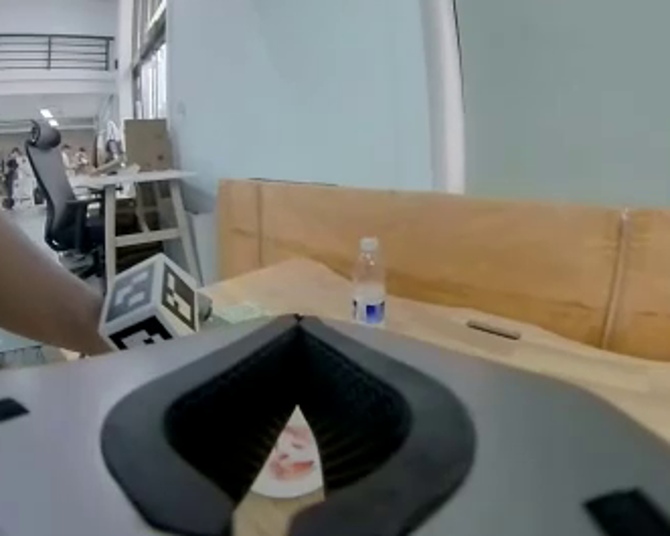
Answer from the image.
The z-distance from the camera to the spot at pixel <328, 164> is 102.5 cm.
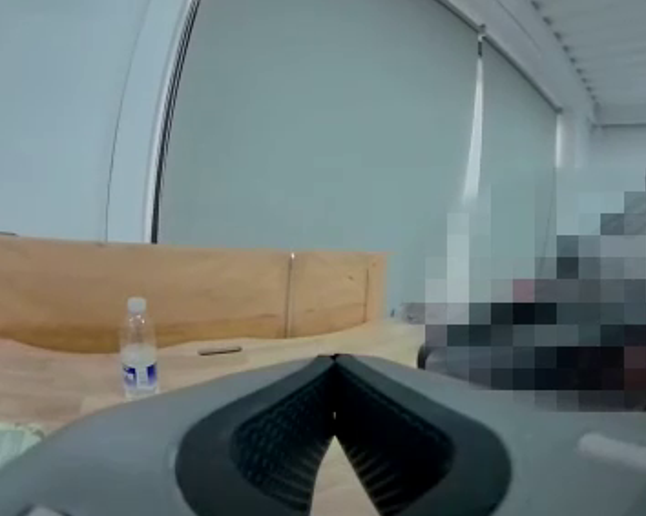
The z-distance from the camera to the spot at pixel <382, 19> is 111.0 cm.
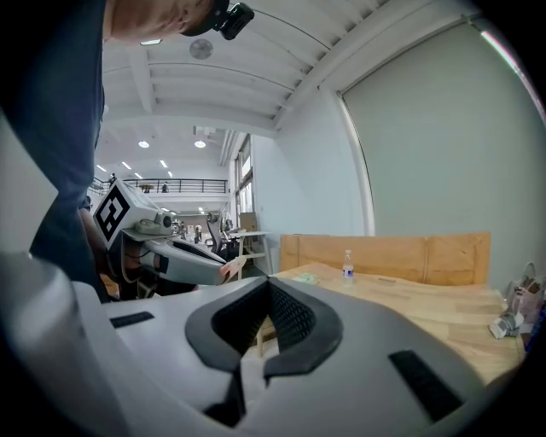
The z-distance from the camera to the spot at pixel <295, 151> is 165.6 cm.
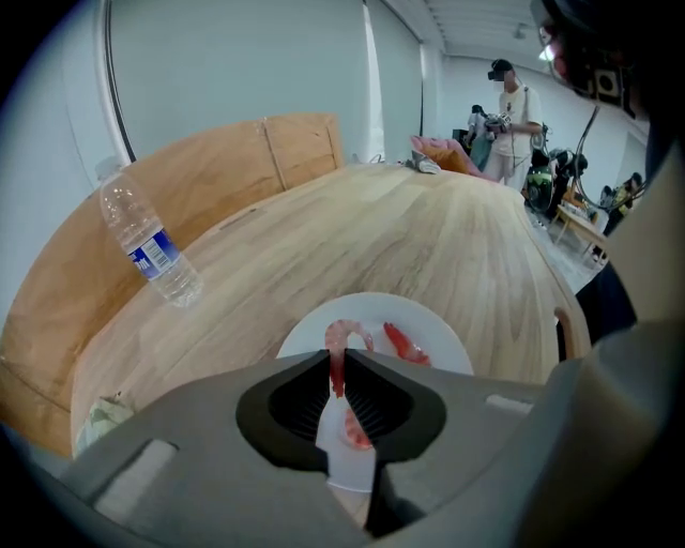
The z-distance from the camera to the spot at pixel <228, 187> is 40.7 cm.
